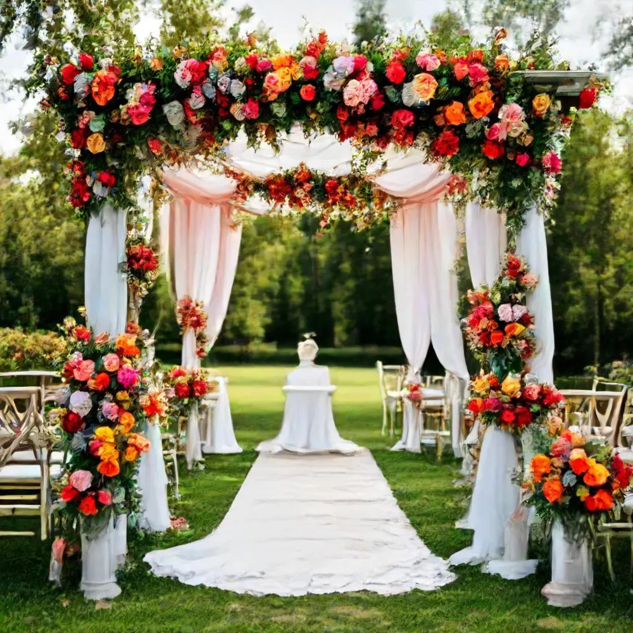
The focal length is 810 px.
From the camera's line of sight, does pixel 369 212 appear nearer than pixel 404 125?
No

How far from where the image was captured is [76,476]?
4609 millimetres

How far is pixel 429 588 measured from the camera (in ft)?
15.6

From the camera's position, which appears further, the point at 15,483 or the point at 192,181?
the point at 192,181

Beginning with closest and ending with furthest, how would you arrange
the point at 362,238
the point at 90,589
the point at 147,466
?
1. the point at 90,589
2. the point at 147,466
3. the point at 362,238

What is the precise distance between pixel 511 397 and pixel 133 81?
3060mm

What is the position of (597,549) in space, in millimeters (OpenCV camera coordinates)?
(1719, 1428, 4930)

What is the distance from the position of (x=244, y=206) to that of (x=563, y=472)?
248 inches

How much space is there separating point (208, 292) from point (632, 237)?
10.3 metres

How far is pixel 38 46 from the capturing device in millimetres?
11711

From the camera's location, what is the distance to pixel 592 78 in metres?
4.71

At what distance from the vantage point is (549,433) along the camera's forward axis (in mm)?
4852

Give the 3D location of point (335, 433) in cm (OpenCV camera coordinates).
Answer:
(25, 152, 1045)

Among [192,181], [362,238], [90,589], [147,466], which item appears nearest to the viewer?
[90,589]

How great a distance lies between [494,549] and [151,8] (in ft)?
34.8

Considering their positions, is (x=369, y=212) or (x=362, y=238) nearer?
(x=369, y=212)

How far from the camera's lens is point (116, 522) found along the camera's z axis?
4.94m

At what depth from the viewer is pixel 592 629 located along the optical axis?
407cm

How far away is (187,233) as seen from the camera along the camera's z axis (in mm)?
9492

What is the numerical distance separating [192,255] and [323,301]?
53.5ft

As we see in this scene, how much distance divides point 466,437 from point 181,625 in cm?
594

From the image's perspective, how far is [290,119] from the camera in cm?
492

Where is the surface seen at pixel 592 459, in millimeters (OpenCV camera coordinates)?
(1497, 778, 4371)
